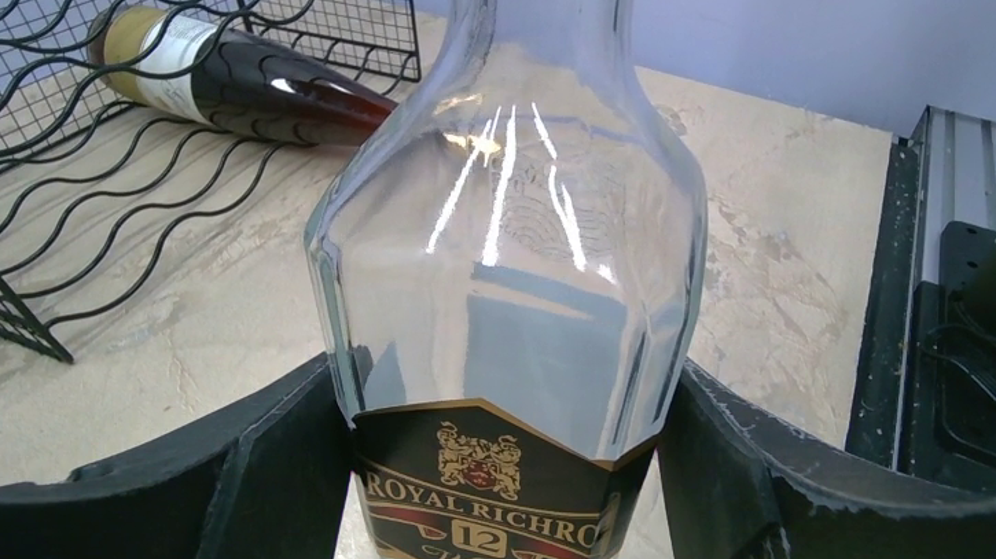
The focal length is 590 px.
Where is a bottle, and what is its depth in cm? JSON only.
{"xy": [257, 89], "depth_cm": 41.9}
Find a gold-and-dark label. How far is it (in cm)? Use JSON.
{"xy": [495, 508], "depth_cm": 10.5}
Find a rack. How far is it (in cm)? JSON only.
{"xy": [66, 209], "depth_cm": 37.7}
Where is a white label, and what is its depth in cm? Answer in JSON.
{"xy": [168, 94], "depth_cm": 43.5}
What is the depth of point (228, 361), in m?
0.31
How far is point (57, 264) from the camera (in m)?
0.36
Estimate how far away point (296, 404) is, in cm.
10.2
